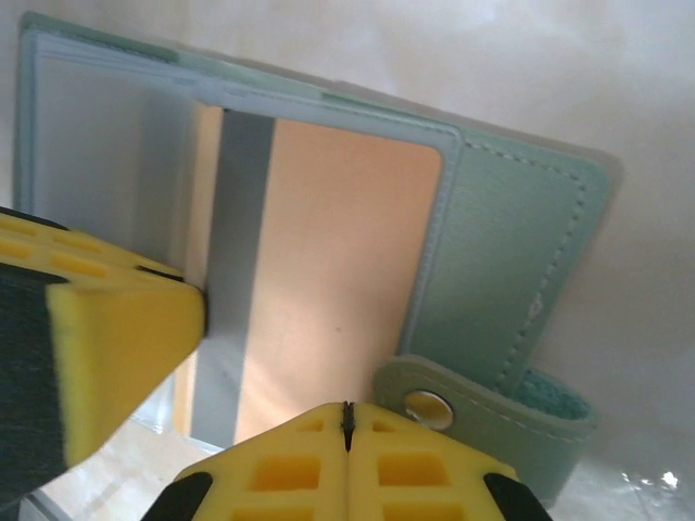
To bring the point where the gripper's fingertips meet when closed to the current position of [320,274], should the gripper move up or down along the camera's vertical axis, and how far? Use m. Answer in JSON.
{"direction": "up", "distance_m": 0.033}

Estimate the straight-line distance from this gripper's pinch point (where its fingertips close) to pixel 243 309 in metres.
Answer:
0.040

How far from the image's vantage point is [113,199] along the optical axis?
128 millimetres

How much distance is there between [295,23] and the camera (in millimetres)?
93

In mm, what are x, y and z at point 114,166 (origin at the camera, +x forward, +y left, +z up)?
(125, 69, 29)

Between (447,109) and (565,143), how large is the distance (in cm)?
2.3

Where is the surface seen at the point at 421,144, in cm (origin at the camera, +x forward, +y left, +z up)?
(8.6, -1.5, 2.4)

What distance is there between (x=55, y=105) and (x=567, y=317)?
153 millimetres

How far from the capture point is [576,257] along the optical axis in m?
0.077

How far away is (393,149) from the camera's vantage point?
0.087 metres

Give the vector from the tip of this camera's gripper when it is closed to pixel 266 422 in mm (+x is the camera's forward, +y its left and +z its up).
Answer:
(21, 22, -7)

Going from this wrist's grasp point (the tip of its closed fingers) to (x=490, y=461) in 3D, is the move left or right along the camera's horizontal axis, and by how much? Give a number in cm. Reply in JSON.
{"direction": "right", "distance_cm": 2.1}

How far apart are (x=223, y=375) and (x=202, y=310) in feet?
0.065

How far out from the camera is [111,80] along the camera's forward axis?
119 mm

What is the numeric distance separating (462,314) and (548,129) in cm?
3.8

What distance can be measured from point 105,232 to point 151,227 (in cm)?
2.0

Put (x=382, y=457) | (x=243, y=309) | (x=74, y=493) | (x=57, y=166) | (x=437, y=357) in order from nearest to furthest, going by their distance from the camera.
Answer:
(x=382, y=457) → (x=437, y=357) → (x=243, y=309) → (x=57, y=166) → (x=74, y=493)

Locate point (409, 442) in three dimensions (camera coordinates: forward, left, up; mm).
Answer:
(72, -11, -30)

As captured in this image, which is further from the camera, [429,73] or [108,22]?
[108,22]

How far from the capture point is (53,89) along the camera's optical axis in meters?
0.129

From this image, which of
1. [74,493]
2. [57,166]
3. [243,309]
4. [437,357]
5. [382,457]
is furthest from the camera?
[74,493]

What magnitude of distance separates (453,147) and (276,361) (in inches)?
2.62

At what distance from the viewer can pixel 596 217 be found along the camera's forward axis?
0.075 metres

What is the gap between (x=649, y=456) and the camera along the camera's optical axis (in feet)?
0.265

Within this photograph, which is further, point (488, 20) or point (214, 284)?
point (214, 284)

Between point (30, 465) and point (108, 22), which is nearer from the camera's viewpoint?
point (30, 465)

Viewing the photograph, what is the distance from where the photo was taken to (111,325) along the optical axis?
0.257 ft
